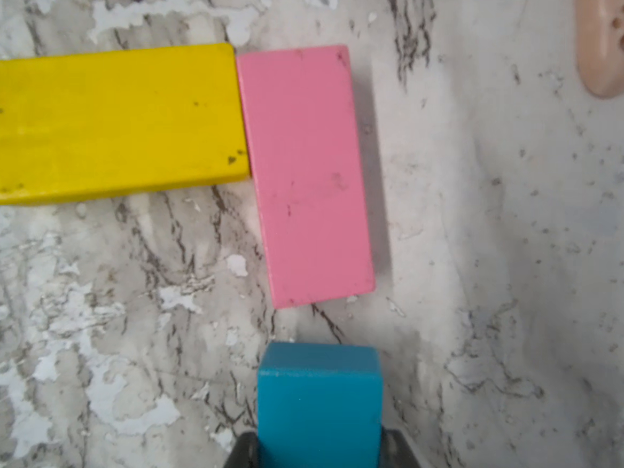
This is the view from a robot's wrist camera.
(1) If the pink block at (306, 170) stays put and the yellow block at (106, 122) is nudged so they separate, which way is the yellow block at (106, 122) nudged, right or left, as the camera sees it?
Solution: left
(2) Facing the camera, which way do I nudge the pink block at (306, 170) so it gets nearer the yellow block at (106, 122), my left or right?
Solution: right
